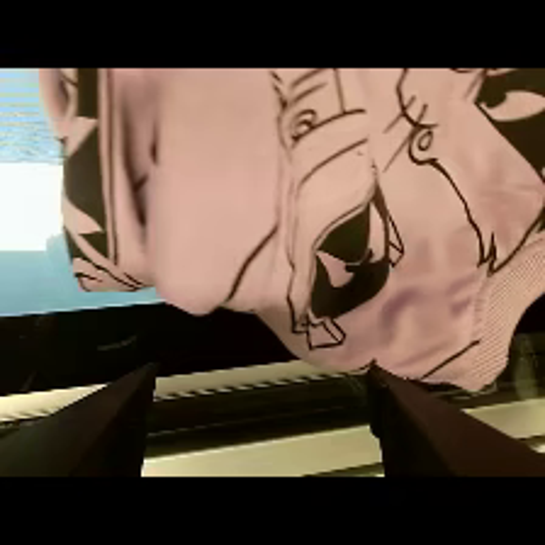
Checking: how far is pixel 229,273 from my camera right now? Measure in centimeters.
Pixel 229,273 lies at roughly 21.4 cm from the camera.
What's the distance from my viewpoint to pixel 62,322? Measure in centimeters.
The camera sees pixel 62,322 at a depth of 26.3 cm.
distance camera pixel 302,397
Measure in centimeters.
In this image, the depth of pixel 302,397 is roughly 30.6 cm.
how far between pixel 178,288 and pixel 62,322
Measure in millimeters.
A straight line from pixel 178,288 to pixel 62,322 would be 79 mm long.
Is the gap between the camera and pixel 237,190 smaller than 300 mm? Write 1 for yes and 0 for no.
1
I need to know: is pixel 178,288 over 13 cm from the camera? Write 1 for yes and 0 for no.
1
